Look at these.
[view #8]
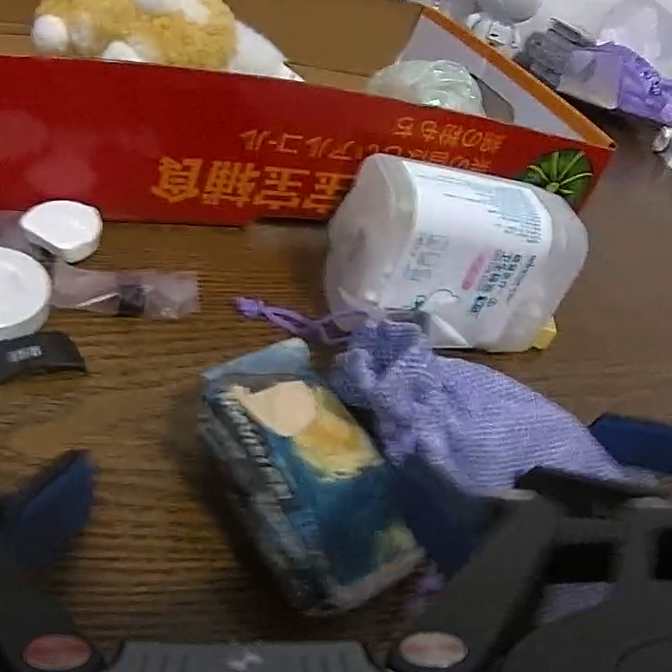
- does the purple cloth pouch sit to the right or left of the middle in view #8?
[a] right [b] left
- [a]
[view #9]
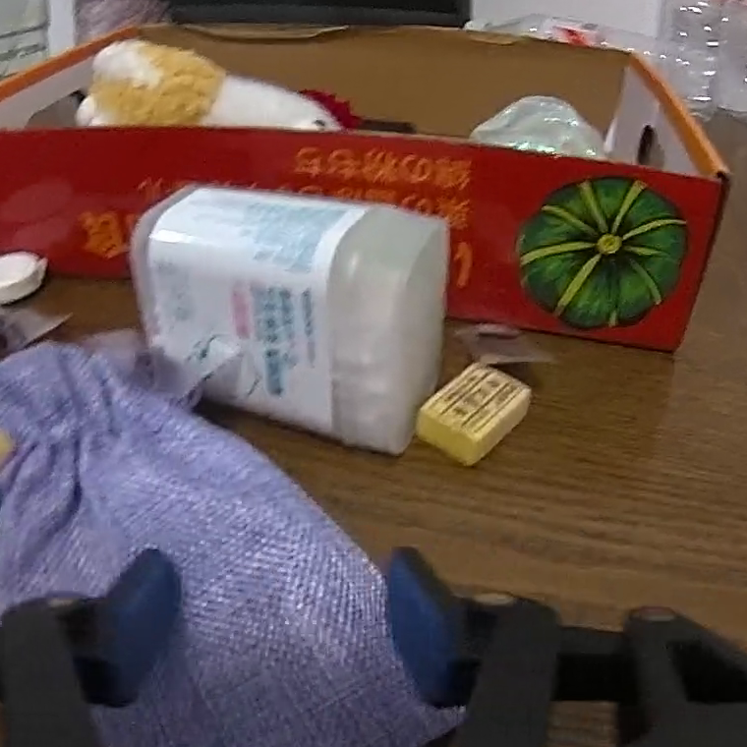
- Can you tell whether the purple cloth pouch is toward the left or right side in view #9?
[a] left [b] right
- [a]
